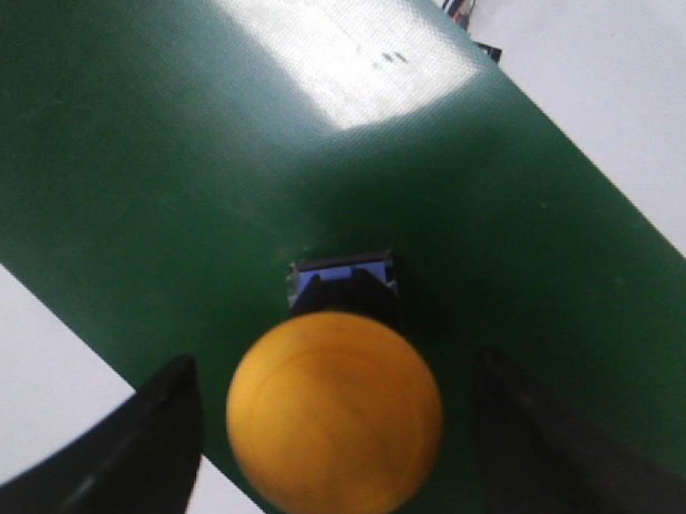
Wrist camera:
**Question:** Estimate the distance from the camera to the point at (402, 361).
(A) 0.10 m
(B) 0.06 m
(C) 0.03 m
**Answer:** (A)

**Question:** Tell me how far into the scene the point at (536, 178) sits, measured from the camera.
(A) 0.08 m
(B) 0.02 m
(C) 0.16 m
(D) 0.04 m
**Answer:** (C)

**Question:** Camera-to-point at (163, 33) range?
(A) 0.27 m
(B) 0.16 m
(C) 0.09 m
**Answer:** (B)

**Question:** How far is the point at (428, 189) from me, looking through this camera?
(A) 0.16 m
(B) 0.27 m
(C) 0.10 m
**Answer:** (A)

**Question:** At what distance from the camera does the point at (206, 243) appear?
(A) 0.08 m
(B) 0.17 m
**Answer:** (B)

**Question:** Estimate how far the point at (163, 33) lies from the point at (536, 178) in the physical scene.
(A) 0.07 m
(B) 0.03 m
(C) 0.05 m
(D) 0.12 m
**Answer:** (D)

